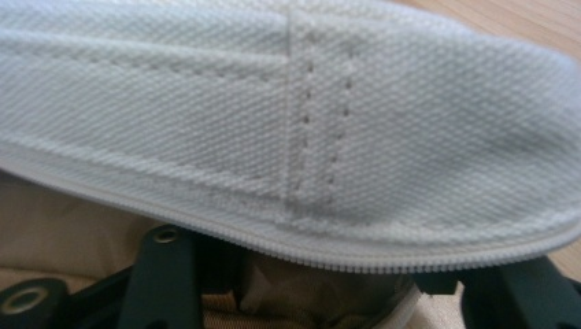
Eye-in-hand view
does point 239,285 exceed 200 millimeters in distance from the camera No
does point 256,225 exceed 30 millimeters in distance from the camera Yes
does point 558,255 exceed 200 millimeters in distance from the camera No
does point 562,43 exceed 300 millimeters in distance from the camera No
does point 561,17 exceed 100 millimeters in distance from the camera Yes
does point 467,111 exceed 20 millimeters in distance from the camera Yes
